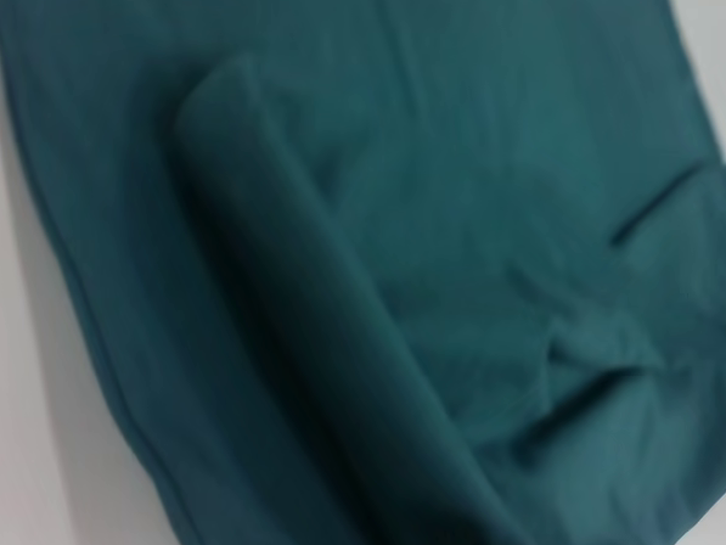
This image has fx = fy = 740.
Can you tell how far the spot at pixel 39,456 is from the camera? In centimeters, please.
19 centimeters
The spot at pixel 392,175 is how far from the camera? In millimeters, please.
312 millimeters
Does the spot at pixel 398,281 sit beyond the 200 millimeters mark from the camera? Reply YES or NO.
YES
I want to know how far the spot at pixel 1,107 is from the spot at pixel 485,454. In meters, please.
0.21 meters
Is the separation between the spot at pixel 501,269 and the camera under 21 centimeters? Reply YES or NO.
NO
